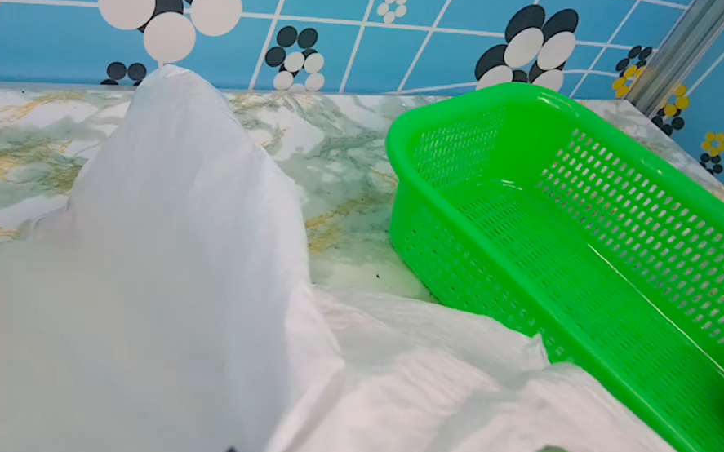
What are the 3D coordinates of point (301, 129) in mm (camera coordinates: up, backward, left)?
(97, -569, 65)

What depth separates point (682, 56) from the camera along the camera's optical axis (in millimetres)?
858

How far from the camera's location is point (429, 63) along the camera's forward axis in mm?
708

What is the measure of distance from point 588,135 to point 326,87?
0.28m

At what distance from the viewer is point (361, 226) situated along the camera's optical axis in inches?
19.95

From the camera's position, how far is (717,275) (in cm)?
54.3

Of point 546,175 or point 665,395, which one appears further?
point 546,175

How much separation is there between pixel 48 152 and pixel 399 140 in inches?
11.60

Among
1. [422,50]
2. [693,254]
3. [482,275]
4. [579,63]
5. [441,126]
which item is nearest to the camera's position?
[482,275]

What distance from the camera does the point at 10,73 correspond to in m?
0.48

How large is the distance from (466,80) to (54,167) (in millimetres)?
536

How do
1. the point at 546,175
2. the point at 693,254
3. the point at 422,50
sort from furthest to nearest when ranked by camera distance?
the point at 422,50
the point at 546,175
the point at 693,254

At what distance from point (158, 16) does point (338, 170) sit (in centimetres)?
23.3

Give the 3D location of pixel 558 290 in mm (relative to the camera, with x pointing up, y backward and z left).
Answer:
(-49, -539, -165)

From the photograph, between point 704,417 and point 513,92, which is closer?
point 704,417

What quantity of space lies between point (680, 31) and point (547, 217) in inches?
16.92

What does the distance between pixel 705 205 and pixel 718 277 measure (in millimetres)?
58

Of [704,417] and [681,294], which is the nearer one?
[704,417]

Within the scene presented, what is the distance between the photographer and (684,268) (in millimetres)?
556

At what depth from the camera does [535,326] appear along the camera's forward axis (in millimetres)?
391

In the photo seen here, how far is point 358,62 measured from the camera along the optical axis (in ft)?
2.16

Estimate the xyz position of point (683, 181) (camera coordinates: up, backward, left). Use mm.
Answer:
(41, -549, -272)

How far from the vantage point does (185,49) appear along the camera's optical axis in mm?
545
